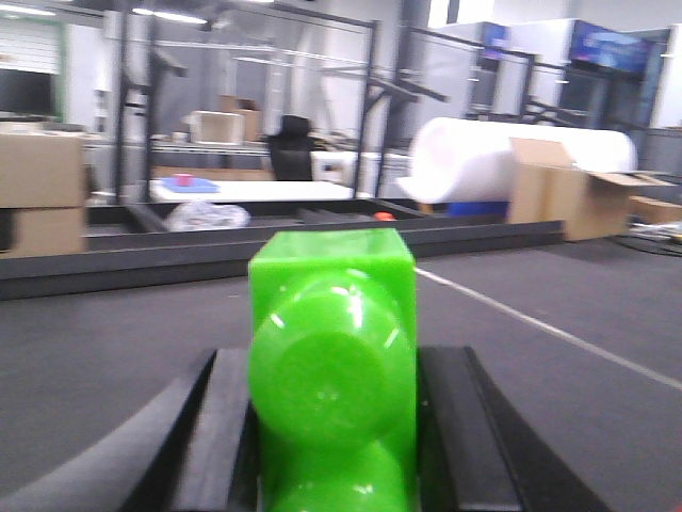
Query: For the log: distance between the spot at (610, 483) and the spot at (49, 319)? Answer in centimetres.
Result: Roughly 85.9 centimetres in a straight line.
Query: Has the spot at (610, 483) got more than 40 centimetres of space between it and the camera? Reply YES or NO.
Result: YES
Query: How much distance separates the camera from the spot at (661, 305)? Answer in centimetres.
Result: Roughly 121.2 centimetres.
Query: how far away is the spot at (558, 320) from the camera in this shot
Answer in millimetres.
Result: 1074 millimetres or so.
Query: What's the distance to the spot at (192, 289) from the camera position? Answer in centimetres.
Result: The spot at (192, 289) sits about 108.9 centimetres away.
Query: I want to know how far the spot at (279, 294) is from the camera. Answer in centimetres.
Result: Looks like 10.6 centimetres.
